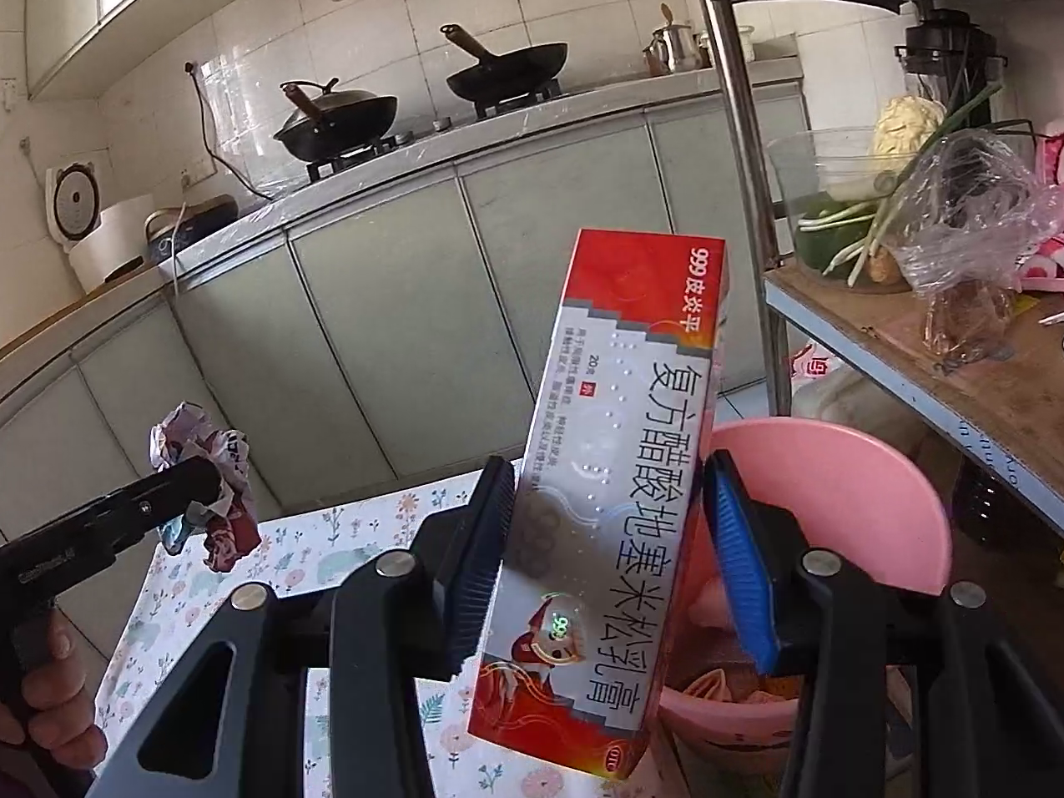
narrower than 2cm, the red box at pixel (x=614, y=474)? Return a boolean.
False
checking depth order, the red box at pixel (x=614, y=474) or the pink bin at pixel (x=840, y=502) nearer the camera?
The red box.
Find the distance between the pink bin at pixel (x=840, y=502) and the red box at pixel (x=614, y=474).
Approx. 29.7cm.
